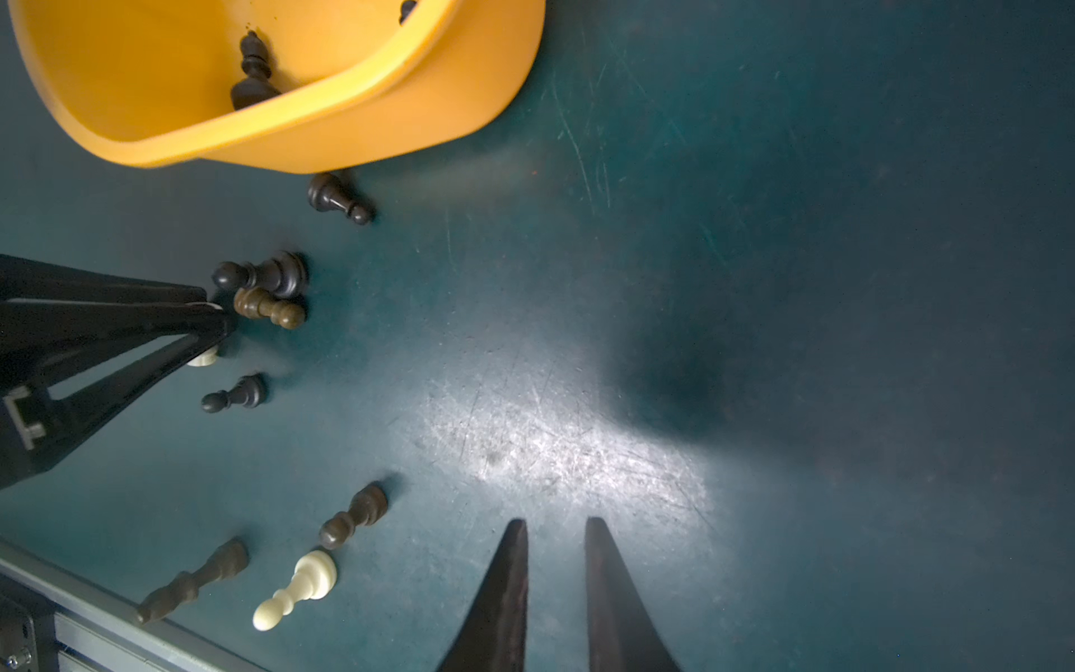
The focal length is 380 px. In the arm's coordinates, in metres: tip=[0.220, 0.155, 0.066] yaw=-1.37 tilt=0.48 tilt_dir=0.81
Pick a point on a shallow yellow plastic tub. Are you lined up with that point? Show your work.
Shallow yellow plastic tub: at (132, 66)
Spot straight below the gripper: (544, 545)
Offset right in the picture ~ -0.156 m
Offset up in the picture ~ 0.135 m
Picture right, in the arm's axes = (cos(yaw), sin(yaw)) = (cos(-1.37), sin(-1.37)) = (0.199, -0.980)
Picture up, in the arm's axes = (-sin(yaw), cos(yaw)) = (0.980, 0.199)
Move = offset right * picture right + offset up * picture up = -0.156 * (0.199, -0.980) + 0.135 * (0.980, 0.199) = (0.101, 0.180) m
Goal = tip + move = (0.220, 0.155) + (0.101, 0.180) = (0.321, 0.335) m
Length of the move = sqrt(0.101**2 + 0.180**2) = 0.206 m
Lined up (within 0.02 m)? 0.206 >= 0.02, so no
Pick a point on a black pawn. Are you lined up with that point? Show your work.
Black pawn: at (248, 393)
Spot straight below the gripper: (544, 545)
Offset right in the picture ~ -0.172 m
Offset up in the picture ~ 0.014 m
Picture right, in the arm's axes = (cos(yaw), sin(yaw)) = (cos(-1.37), sin(-1.37)) = (0.199, -0.980)
Picture up, in the arm's axes = (-sin(yaw), cos(yaw)) = (0.980, 0.199)
Move = offset right * picture right + offset up * picture up = -0.172 * (0.199, -0.980) + 0.014 * (0.980, 0.199) = (-0.021, 0.171) m
Goal = tip + move = (0.220, 0.155) + (-0.021, 0.171) = (0.199, 0.326) m
Length of the move = sqrt((-0.021)**2 + 0.171**2) = 0.172 m
Lined up (within 0.02 m)? 0.172 >= 0.02, so no
